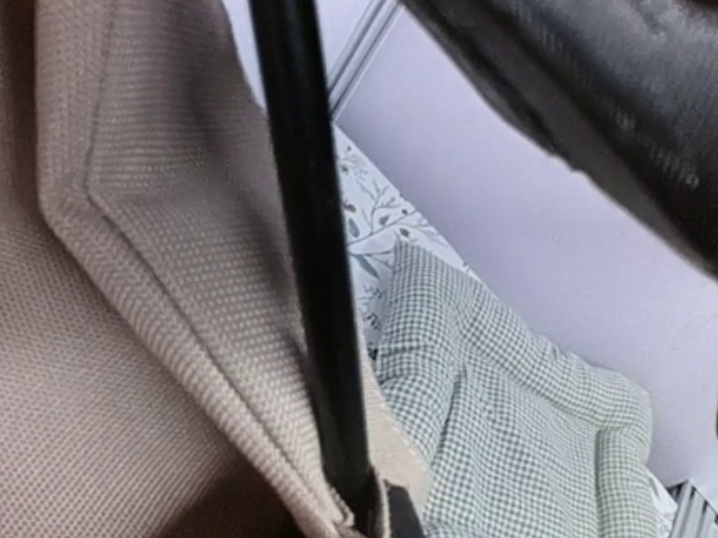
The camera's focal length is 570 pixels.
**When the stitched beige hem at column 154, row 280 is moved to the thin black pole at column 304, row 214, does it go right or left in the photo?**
Right

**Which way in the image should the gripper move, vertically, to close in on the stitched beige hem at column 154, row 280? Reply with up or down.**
Up

